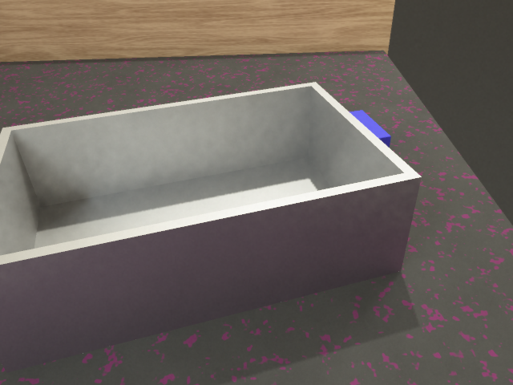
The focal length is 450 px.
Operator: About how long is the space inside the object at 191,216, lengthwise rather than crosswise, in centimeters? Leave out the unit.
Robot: 27
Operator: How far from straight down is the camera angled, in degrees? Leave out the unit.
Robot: 55
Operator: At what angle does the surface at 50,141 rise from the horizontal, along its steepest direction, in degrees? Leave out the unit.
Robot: 90
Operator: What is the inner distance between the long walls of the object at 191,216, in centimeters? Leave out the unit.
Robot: 17
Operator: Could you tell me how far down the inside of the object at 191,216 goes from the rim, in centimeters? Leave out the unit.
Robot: 8
